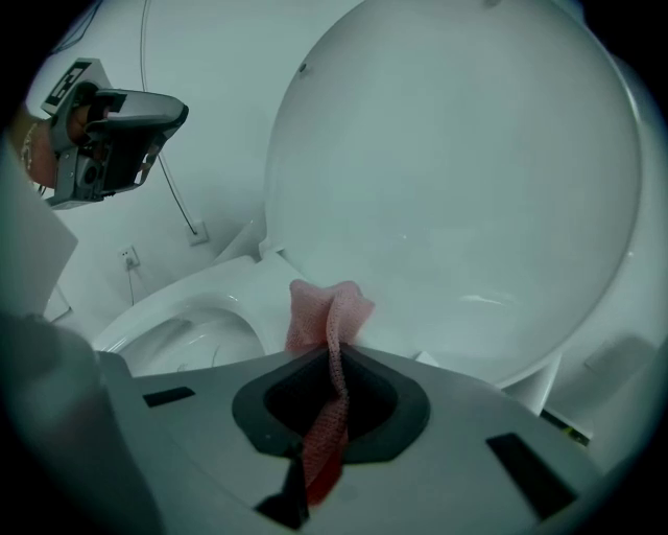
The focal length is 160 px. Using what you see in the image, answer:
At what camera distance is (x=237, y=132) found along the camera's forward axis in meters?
0.49

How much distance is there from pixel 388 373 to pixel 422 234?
89 mm

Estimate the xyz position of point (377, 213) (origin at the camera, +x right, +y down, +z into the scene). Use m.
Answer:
(0.035, -0.043, 0.123)

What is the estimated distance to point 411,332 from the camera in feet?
0.33

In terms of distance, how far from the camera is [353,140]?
4.97 inches

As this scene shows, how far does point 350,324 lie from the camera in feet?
0.38

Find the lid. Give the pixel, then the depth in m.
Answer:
[458, 178], 0.078 m

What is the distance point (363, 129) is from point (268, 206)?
0.630 ft

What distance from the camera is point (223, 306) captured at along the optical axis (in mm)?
180

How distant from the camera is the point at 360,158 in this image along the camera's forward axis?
0.12 m

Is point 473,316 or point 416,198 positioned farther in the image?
point 416,198

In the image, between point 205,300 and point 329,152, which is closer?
point 329,152

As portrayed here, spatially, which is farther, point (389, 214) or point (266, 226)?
point (266, 226)

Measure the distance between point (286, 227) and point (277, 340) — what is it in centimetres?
15.5

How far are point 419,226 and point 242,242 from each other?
0.29 metres

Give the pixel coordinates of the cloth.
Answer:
(330, 319)

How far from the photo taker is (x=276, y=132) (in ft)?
0.67

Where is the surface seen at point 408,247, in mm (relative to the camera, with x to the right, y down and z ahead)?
(54, -14, 109)

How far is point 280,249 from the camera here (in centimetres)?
24.4
